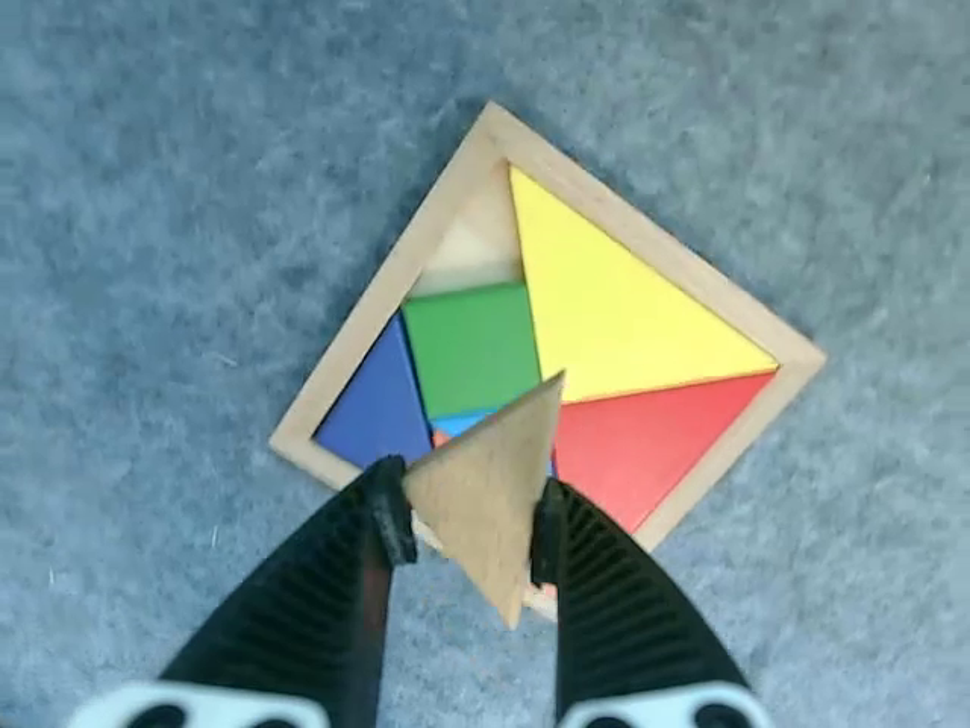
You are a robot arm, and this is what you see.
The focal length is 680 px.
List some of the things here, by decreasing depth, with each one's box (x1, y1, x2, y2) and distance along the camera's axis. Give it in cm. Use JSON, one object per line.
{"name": "red triangle", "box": [555, 373, 773, 532], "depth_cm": 20.7}
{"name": "blue puzzle piece", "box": [314, 312, 432, 469], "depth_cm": 20.4}
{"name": "blue puzzle piece", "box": [432, 410, 556, 476], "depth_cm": 20.4}
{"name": "green square block", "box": [403, 282, 541, 419], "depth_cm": 19.7}
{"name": "wooden puzzle tray", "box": [271, 103, 824, 549], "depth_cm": 19.5}
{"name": "yellow triangle", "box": [511, 168, 778, 402], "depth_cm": 19.3}

